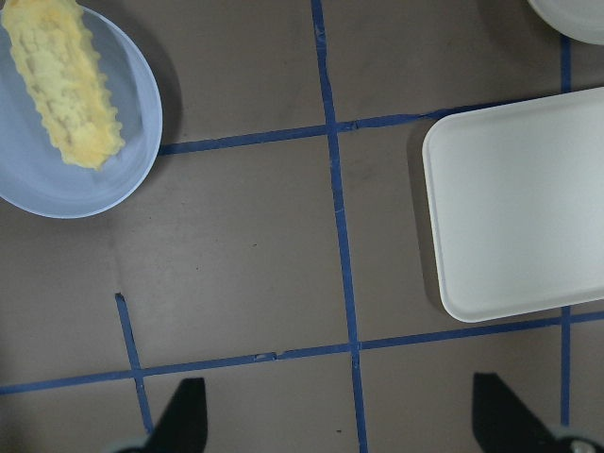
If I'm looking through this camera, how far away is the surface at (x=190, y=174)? 17.7 inches
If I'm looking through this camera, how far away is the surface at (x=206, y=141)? 17.5 inches
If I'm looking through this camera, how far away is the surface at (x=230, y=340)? 19.1 inches
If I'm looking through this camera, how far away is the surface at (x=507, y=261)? 18.5 inches
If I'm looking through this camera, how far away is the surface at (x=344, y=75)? 17.0 inches
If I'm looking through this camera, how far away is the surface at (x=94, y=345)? 19.1 inches
